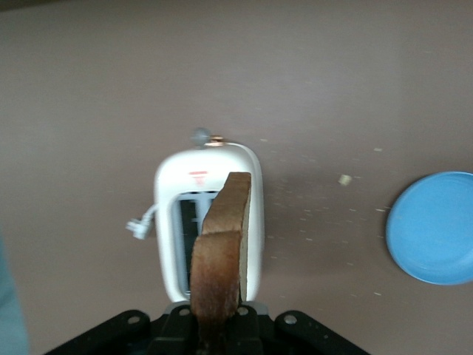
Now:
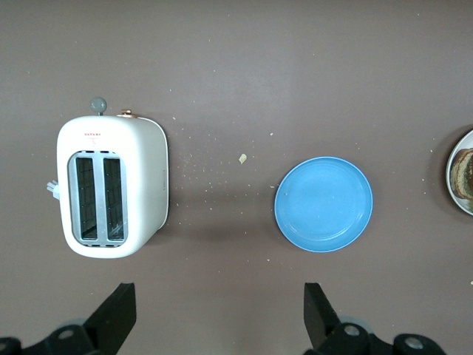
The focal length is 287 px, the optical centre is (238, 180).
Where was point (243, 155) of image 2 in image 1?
[344, 176]
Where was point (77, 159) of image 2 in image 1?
[180, 201]
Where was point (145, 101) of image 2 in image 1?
[229, 124]
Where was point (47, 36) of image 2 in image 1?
[122, 63]
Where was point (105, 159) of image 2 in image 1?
[211, 200]
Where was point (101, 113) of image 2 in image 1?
[201, 145]
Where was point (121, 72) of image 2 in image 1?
[202, 93]
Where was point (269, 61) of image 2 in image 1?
[372, 64]
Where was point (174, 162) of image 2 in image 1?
[264, 189]
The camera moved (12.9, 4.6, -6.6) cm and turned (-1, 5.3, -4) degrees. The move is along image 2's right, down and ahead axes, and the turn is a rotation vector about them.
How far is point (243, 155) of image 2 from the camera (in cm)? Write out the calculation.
Same point in image 1: (344, 176)
Lens distortion: small
With the camera's turn undone = (344, 176) rotated by (1, -5.3, 4) degrees = (315, 177)
Disparity in x = 315 - 243 = 72 px
Pixels from centre = 315 - 238 = 77 px
Depth = (focal length × move right - pixels from centre × move ahead) / disparity = (287 × 12.9 - 77 × (-6.6)) / 72 = (3702.3 - (-508.2)) / 72 = 4210.5 / 72 = 58.5 cm
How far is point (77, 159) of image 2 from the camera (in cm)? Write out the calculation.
Same point in image 1: (180, 201)
Lens distortion: small
With the camera's turn undone = (180, 201) rotated by (1, -5.3, 4) degrees = (151, 191)
Disparity in x = 151 - 77 = 74 px
Pixels from centre = 151 - 238 = -87 px
Depth = (focal length × move right - pixels from centre × move ahead) / disparity = (287 × 12.9 - (-87) × (-6.6)) / 74 = (3702.3 - 574.2) / 74 = 3128.1 / 74 = 42.3 cm
